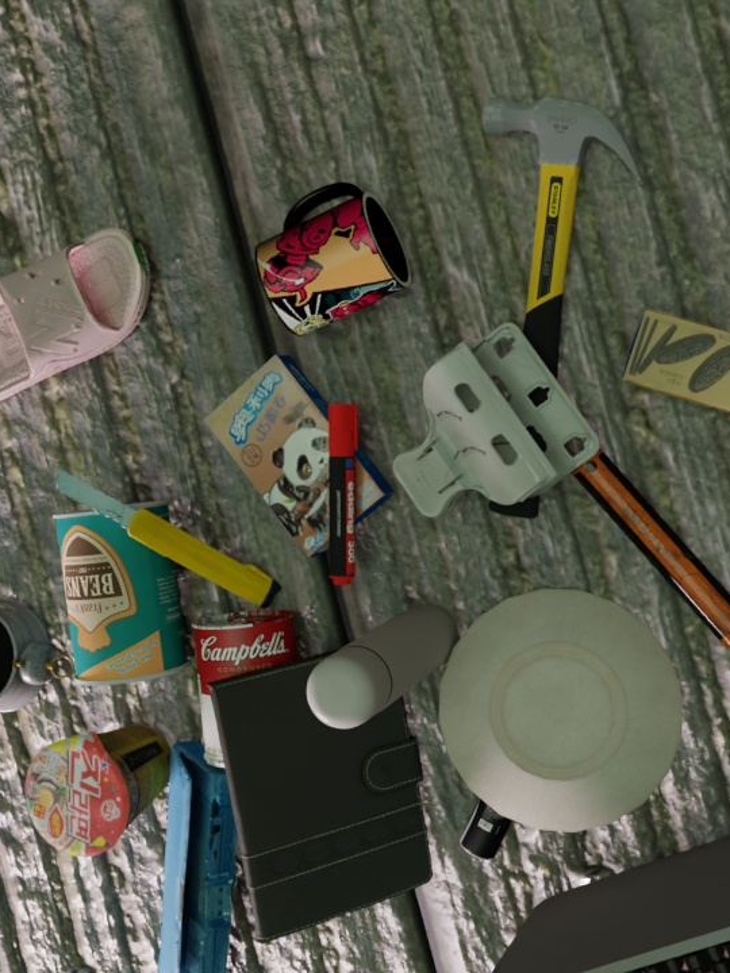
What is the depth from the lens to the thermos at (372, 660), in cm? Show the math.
Edges: (312, 713), (453, 618)
Real span across the line of sight ≈ 12.7 cm
Apparent span = √((453 − 312)² + (713 − 618)²) = 170 px
Focal length ≈ 1240 px
Depth = focal length × real span ÷ apparent span = 1240 × 12.7 ÷ 170 = 92.6 cm
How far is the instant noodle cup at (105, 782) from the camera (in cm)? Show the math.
Edges: (23, 782), (168, 782)
Real span across the line of sight ≈ 12.6 cm
Apparent span = 168 − 23 = 145 px
Depth = focal length × real span ÷ apparent span = 1240 × 12.6 ÷ 145 = 107.8 cm
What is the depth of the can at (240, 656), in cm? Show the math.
Edges: (222, 615), (222, 766)
Real span across the line of sight ≈ 12.7 cm
Apparent span = 766 − 615 = 151 px
Depth = focal length × real span ÷ apparent span = 1240 × 12.7 ÷ 151 = 104.3 cm
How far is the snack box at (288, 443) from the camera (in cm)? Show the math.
Edges: (249, 376), (360, 520)
Real span across the line of sight ≈ 15.2 cm
Apparent span = √((360 − 249)² + (520 − 376)²) = 182 px
Depth = focal length × real span ÷ apparent span = 1240 × 15.2 ÷ 182 = 103.6 cm
